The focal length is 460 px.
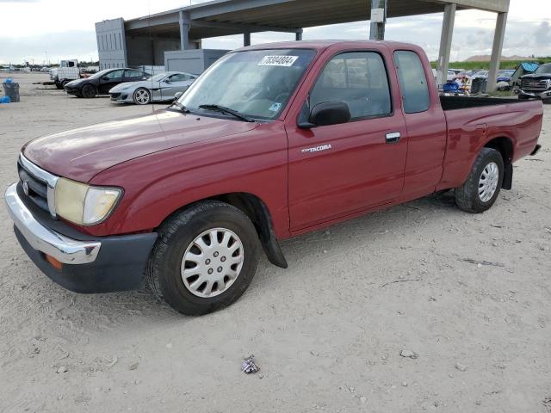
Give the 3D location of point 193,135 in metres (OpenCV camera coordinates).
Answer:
(-0.56, -0.48, 3.14)

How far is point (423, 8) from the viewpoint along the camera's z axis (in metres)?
24.6

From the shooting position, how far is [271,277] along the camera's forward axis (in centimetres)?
378

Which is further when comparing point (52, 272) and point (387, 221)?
point (387, 221)

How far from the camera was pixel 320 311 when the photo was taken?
10.7ft

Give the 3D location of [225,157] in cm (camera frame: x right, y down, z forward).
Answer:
(-32, -32, 302)

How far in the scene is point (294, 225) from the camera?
3533 mm

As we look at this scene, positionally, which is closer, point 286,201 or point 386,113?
point 286,201

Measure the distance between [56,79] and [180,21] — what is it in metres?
9.32

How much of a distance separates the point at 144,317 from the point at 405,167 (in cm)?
256

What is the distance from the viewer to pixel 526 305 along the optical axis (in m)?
3.34

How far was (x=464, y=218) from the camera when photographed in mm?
5176

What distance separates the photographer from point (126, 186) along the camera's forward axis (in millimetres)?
2654

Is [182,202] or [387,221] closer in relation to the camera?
[182,202]

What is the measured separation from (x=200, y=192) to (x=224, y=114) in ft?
3.11

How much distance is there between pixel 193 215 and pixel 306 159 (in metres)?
0.98

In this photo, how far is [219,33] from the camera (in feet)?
138

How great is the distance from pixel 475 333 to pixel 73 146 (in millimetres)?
2917

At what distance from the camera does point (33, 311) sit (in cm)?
321

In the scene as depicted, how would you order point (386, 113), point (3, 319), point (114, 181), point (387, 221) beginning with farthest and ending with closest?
1. point (387, 221)
2. point (386, 113)
3. point (3, 319)
4. point (114, 181)

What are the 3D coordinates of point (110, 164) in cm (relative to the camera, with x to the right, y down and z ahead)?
(-97, -25, 273)

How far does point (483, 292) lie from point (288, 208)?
5.28 ft

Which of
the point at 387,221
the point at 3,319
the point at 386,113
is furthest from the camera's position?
the point at 387,221
